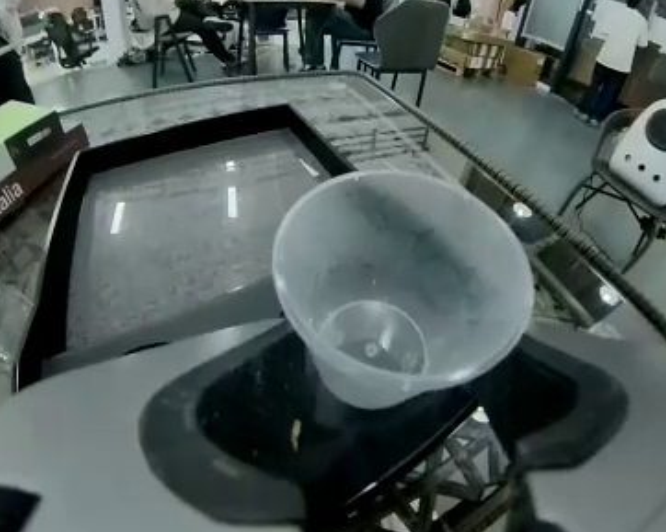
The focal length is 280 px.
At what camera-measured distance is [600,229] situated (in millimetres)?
1102

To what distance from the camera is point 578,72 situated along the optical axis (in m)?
2.128

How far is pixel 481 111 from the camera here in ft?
6.360

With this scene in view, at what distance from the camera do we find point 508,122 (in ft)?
6.048

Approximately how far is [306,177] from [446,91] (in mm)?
2770

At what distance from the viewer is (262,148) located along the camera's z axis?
0.254 m

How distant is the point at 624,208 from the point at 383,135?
2009 millimetres

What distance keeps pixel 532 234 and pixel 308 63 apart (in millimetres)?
2553

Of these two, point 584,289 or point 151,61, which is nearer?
point 584,289

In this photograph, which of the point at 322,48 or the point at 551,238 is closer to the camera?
the point at 551,238

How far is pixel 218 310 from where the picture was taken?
140 mm

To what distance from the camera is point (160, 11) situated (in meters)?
1.516

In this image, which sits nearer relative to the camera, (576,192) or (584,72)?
(576,192)

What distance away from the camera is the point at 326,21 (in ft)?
5.223

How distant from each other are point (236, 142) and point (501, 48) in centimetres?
403.3

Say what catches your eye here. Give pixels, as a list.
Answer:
- cup (403, 286)

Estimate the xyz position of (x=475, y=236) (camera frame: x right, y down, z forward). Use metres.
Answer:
(0.046, -0.008, 0.083)

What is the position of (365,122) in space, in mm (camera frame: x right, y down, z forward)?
(39, -187, 329)
